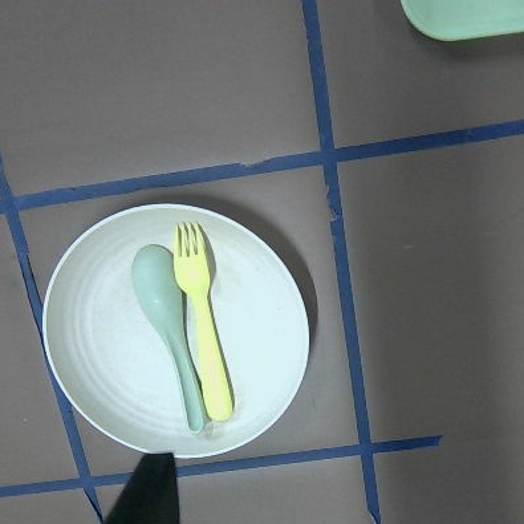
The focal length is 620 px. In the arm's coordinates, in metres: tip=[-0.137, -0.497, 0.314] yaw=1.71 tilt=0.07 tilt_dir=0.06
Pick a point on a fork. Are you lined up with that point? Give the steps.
Fork: pixel (193, 275)
Spot straight below the gripper: (344, 253)
Offset right in the image ≈ -0.110 m
Offset up in the image ≈ -0.012 m
Image right, in the arm's axes = (cos(yaw), sin(yaw)) = (cos(1.71), sin(1.71)) = (-0.139, 0.990)
Image up, in the arm's axes = (-sin(yaw), cos(yaw)) = (-0.990, -0.139)
Move = offset right * image right + offset up * image up = -0.110 * (-0.139, 0.990) + (-0.012) * (-0.990, -0.139) = (0.027, -0.107) m
Goal = tip + move = (-0.137, -0.497) + (0.027, -0.107) = (-0.110, -0.604) m
Length of the move = sqrt(0.027^2 + (-0.107)^2) = 0.110 m
Lined up (within 0.02 m)? 0.110 >= 0.02, so no
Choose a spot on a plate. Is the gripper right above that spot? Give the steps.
Plate: pixel (113, 368)
Spot straight below the gripper: (344, 253)
Offset right in the image ≈ -0.181 m
Offset up in the image ≈ -0.088 m
Image right, in the arm's axes = (cos(yaw), sin(yaw)) = (cos(1.71), sin(1.71)) = (-0.139, 0.990)
Image up, in the arm's axes = (-sin(yaw), cos(yaw)) = (-0.990, -0.139)
Move = offset right * image right + offset up * image up = -0.181 * (-0.139, 0.990) + (-0.088) * (-0.990, -0.139) = (0.112, -0.167) m
Goal = tip + move = (-0.137, -0.497) + (0.112, -0.167) = (-0.025, -0.664) m
Length of the move = sqrt(0.112^2 + (-0.167)^2) = 0.201 m
Lined up (within 0.02 m)? 0.201 >= 0.02, so no
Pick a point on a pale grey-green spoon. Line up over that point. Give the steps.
Pale grey-green spoon: pixel (157, 292)
Spot straight below the gripper: (344, 253)
Offset right in the image ≈ -0.137 m
Offset up in the image ≈ -0.024 m
Image right, in the arm's axes = (cos(yaw), sin(yaw)) = (cos(1.71), sin(1.71)) = (-0.139, 0.990)
Image up, in the arm's axes = (-sin(yaw), cos(yaw)) = (-0.990, -0.139)
Move = offset right * image right + offset up * image up = -0.137 * (-0.139, 0.990) + (-0.024) * (-0.990, -0.139) = (0.043, -0.132) m
Goal = tip + move = (-0.137, -0.497) + (0.043, -0.132) = (-0.094, -0.629) m
Length of the move = sqrt(0.043^2 + (-0.132)^2) = 0.139 m
Lined up to begin with (within 0.02 m)? 0.139 >= 0.02, so no
